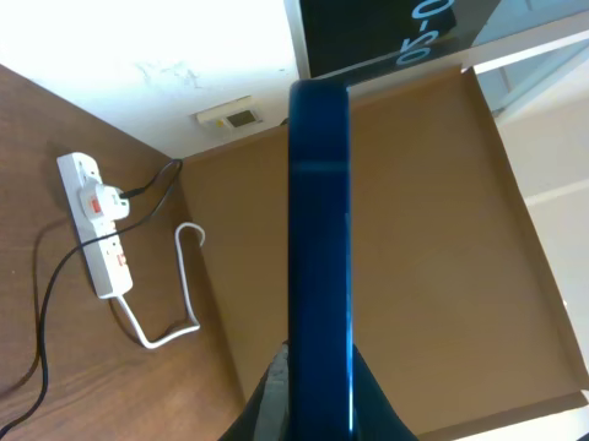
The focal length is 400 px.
How far does the camera sit from the phone at 320,233?
6.8 cm
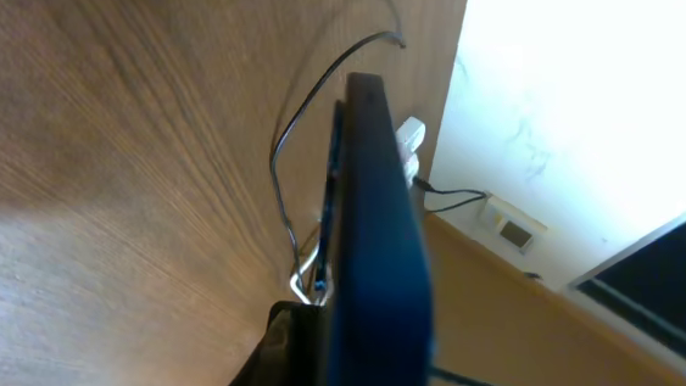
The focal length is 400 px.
How far does the camera sit from the small pale wall plate at 512,224?
81.8 cm
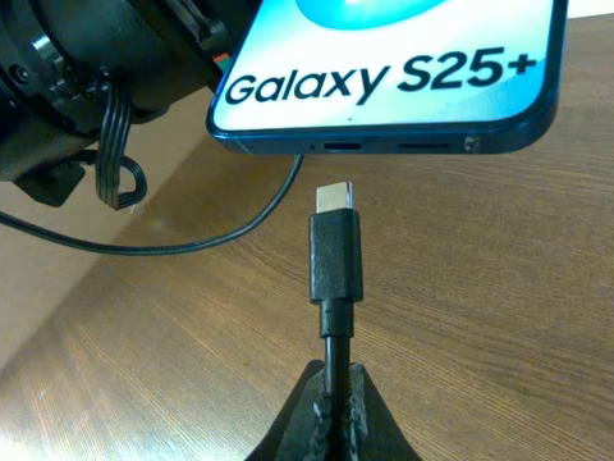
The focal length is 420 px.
How far does the camera sit from the phone at 383,64?
7.9 cm
